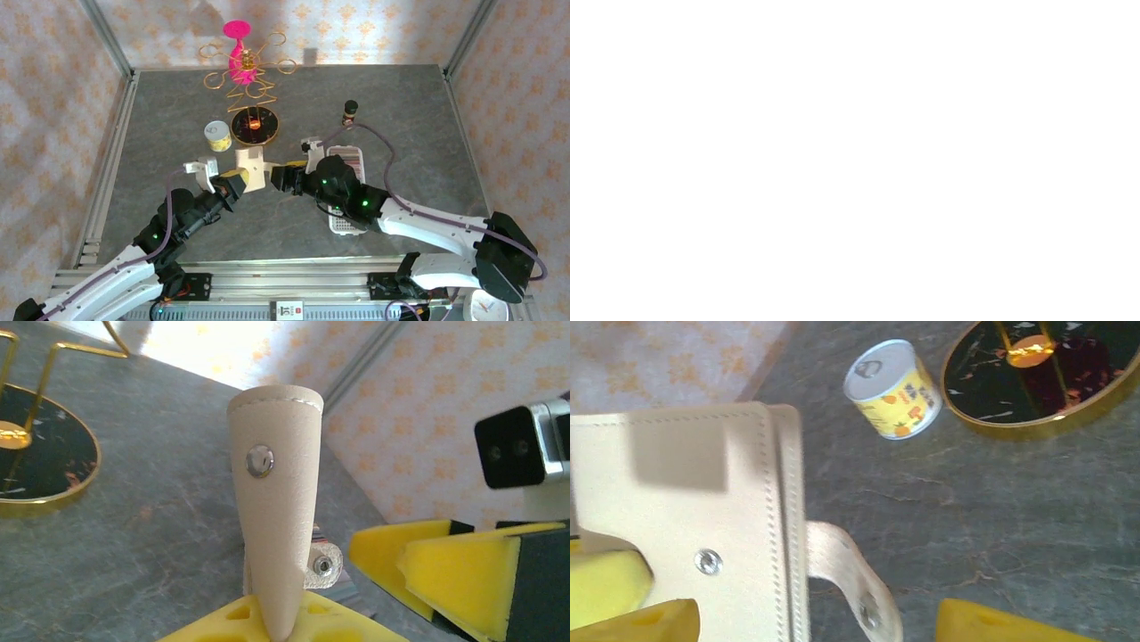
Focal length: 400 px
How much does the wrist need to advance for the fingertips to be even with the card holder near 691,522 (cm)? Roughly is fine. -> roughly 4 centimeters
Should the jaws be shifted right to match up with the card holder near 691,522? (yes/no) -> no
